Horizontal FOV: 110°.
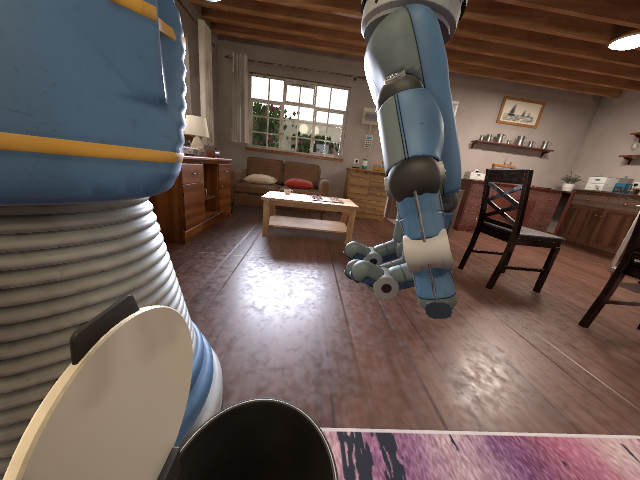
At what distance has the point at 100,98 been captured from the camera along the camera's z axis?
345 millimetres

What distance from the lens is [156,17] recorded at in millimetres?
376

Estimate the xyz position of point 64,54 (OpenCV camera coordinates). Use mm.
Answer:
(-348, -253, 310)

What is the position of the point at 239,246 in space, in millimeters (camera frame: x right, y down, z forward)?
(-742, 60, 2099)

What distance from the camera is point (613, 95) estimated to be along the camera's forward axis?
3598 mm

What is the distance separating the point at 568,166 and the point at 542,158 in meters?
0.560

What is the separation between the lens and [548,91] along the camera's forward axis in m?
3.762

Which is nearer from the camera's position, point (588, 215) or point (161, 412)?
point (161, 412)

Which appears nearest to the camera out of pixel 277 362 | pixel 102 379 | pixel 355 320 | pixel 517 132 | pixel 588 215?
pixel 102 379

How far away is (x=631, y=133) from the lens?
3318 millimetres

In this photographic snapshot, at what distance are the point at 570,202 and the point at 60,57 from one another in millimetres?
5663

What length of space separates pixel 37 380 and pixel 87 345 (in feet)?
0.944

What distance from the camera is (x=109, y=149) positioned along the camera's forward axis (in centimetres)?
35.5

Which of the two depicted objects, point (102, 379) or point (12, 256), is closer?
point (102, 379)

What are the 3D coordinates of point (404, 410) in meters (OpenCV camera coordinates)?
(0.299, 0.602, 0.804)

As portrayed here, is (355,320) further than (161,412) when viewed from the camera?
Yes

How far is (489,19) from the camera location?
227.3 centimetres

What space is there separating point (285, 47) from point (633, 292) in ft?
16.346

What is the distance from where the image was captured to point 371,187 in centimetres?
375.6

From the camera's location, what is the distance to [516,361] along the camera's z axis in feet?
3.598

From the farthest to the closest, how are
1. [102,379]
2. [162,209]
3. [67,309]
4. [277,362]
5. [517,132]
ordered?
[517,132] > [162,209] > [277,362] > [67,309] > [102,379]

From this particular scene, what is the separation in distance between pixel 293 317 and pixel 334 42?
12.400ft

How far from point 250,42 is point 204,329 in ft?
13.386
